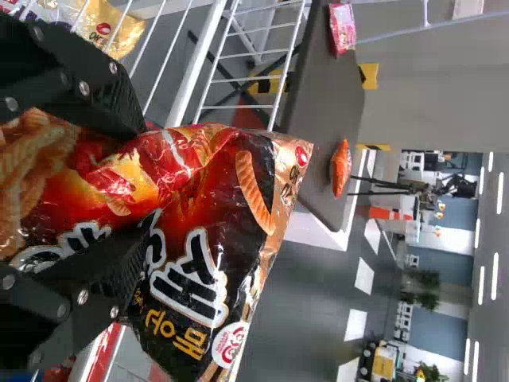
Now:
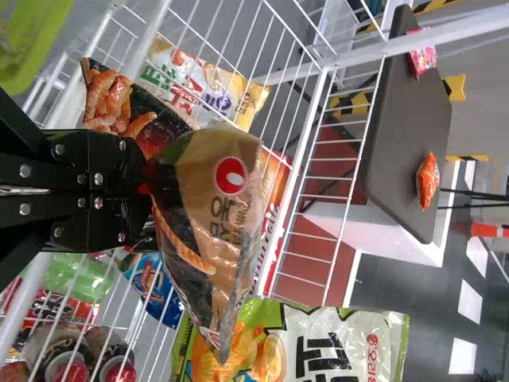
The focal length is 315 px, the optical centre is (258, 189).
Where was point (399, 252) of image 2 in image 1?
[309, 238]
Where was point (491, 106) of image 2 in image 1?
[399, 97]
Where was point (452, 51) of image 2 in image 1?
[368, 37]
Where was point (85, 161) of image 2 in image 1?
moved
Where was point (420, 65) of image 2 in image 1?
[340, 44]
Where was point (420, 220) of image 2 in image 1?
[331, 206]
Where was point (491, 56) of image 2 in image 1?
[401, 47]
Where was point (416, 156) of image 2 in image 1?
[331, 141]
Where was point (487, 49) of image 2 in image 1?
[398, 40]
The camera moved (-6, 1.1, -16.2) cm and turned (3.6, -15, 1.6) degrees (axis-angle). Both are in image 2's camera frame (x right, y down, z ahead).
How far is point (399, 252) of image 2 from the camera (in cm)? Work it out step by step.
Match in image 1: (309, 238)
Lens distortion: small
Without the rotation = (309, 238) rotated by (-3.6, 15, -1.6) degrees = (403, 261)
Shift in y = 261 - 252 = 9 px, too small to triangulate
Depth by eye ≈ 196.6 cm
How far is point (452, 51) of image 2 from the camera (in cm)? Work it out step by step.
Match in image 1: (368, 37)
Lens distortion: small
Without the rotation = (368, 37) rotated by (-3.6, 15, -1.6) degrees = (462, 38)
Shift in y = 38 - 51 = -13 px
Pixels from centre = 38 - 189 = -151 px
Depth = (focal length · move down - pixels from centre · move ahead) / shift = (315 · 1.1 - (-151) · (-16.2)) / (-13) = (346.5 - 2446.2) / (-13) = -2099.7 / (-13) = 161.5 cm
